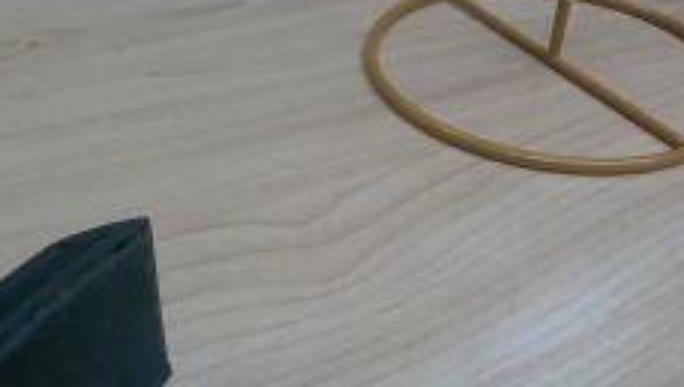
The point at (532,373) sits 15.6 centimetres from the camera.
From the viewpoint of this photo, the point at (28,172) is 22.4 centimetres away.
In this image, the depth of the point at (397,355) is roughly 16.2 centimetres.
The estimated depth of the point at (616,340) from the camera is 16.2 centimetres.
